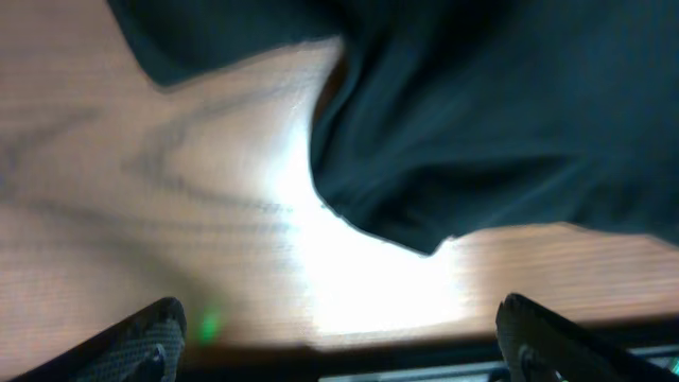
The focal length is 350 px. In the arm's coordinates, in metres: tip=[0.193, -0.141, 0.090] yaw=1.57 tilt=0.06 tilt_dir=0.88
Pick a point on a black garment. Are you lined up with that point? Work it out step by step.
Black garment: pixel (499, 122)
Where the gripper would land: (333, 167)
Gap right in the picture ≈ 0.084 m
Gap up in the picture ≈ 0.024 m
Picture right, in the arm's axes = (cos(yaw), sin(yaw)) = (cos(1.57), sin(1.57)) = (0.001, 1.000)
Picture up, in the arm's axes = (-sin(yaw), cos(yaw)) = (-1.000, 0.001)
Move = gap right · picture right + gap up · picture up = 0.084 · (0.001, 1.000) + 0.024 · (-1.000, 0.001) = (-0.024, 0.084) m
Goal = tip + move = (0.193, -0.141) + (-0.024, 0.084) = (0.169, -0.057) m
Distance to move = √((-0.024)² + 0.084²) = 0.087 m
Lined up (within 0.02 m)? 0.087 ≥ 0.02, so no
